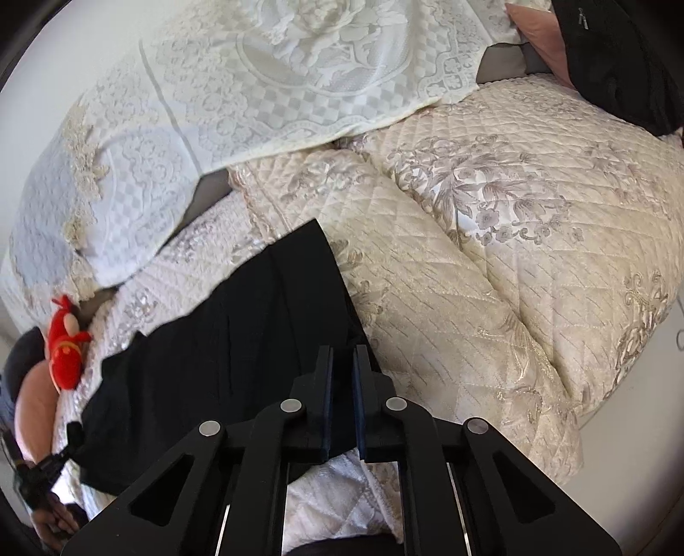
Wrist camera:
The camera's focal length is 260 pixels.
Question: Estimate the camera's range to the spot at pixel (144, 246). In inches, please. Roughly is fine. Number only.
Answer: 19

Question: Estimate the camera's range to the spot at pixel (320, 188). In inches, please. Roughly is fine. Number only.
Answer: 13

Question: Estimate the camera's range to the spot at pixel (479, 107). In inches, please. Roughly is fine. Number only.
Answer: 13

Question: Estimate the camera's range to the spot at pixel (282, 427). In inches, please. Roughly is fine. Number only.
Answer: 3

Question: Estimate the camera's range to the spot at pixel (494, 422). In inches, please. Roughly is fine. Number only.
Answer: 4

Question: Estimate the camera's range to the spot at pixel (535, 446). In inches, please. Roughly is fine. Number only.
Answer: 4

